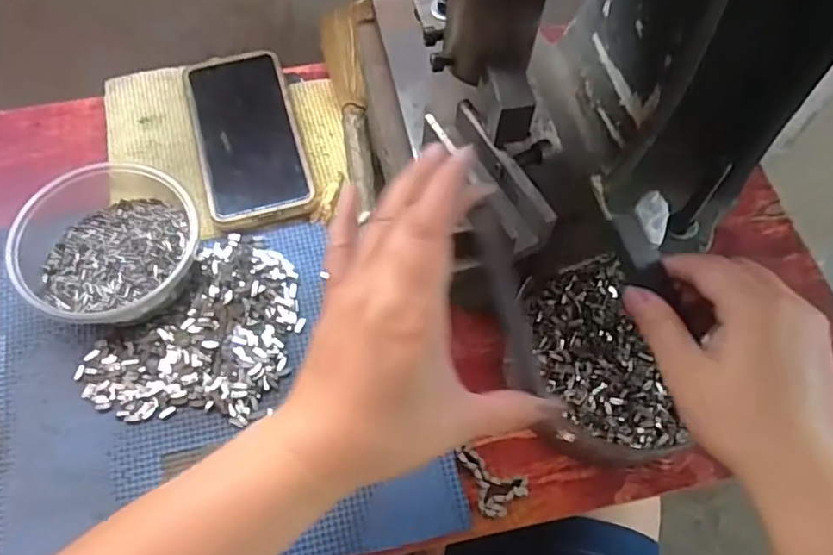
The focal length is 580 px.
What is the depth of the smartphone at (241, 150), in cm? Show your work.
Edge pixels: (237, 55), (270, 223)
Physical size across the view ≈ 12.7 cm
Size in pixels = √((270 - 237)² + (223 - 55)²) = 171 px
Depth = focal length × physical size / size in pixels = 580 × 12.7 / 171 = 43.1 cm
